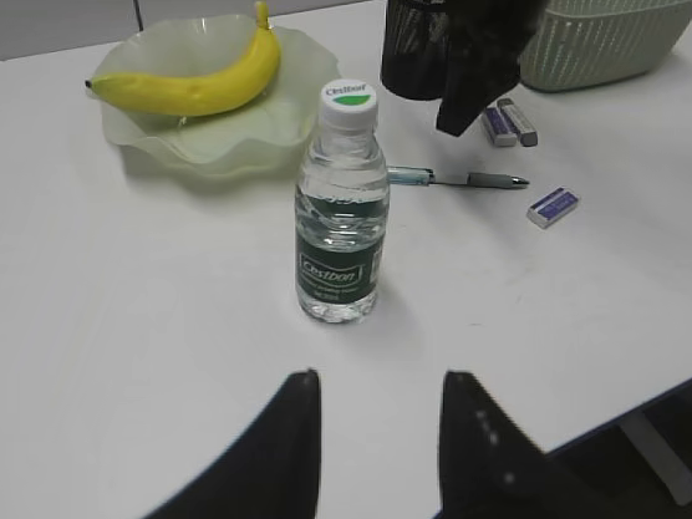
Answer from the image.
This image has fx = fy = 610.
**The bottle at (339,213) and pixel (527,454): which is further from the camera?**
bottle at (339,213)

**How much distance separates the camera from pixel (662,107)? I need it in cm. Digits only.**
63.0

**What's the distance between the bottle at (339,213) and pixel (527,454)? I need it in cm. Digits only.**
27.5

**From pixel (651,167), how far is pixel (641,473)? I need it in cm. Digits only.**
71.0

**how far apart pixel (309,489) and pixel (13,294)
I need it in cm. Digits only.**
40.2

**Estimate depth: pixel (13,294). I need it in cm. Digits only.**
43.8

**Determine whether pixel (309,489) is located at a distance greater than 7 cm from the camera.**
Yes

